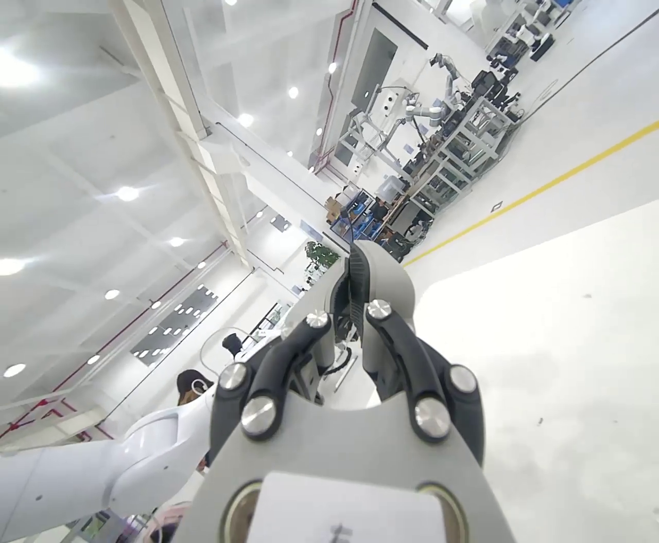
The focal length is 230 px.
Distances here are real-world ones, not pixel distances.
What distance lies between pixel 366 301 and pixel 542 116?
4.37 m

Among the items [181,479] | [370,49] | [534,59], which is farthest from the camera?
[370,49]

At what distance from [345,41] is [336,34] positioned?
0.804 feet

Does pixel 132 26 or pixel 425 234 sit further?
pixel 425 234

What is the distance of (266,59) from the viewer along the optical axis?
12.765 feet

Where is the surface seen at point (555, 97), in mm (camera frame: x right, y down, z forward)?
(2796, -2124, 3111)

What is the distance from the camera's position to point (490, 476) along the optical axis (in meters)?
0.31

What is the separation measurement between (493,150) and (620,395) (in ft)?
13.43

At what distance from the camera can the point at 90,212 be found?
3486 mm

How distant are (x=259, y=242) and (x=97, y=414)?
5.03 m

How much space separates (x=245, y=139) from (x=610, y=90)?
4.70 m

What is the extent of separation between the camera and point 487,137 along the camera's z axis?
3.71 meters

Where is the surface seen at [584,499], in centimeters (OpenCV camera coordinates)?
(23.5, 24.5, 22.5)

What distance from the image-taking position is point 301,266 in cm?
638.2

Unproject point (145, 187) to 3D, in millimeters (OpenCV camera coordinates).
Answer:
(-3438, -1127, 3882)

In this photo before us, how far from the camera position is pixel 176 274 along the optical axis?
5887 millimetres

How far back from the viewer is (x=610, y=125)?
177.9 cm

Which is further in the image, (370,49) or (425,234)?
(370,49)

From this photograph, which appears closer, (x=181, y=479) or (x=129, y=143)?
(x=181, y=479)

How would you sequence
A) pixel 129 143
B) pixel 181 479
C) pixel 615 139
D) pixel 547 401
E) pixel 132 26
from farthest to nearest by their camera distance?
pixel 129 143 > pixel 132 26 > pixel 615 139 > pixel 181 479 > pixel 547 401

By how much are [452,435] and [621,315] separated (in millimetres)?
422

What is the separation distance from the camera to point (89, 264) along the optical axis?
395.7 cm

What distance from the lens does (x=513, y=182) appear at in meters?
2.58
